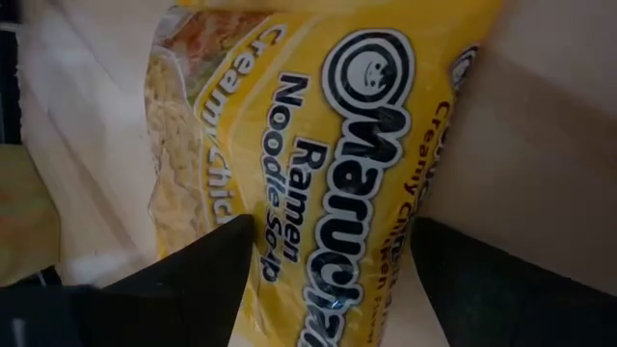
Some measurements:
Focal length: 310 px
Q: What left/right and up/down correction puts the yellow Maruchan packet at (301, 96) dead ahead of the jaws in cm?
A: left: 1.3, up: 4.7
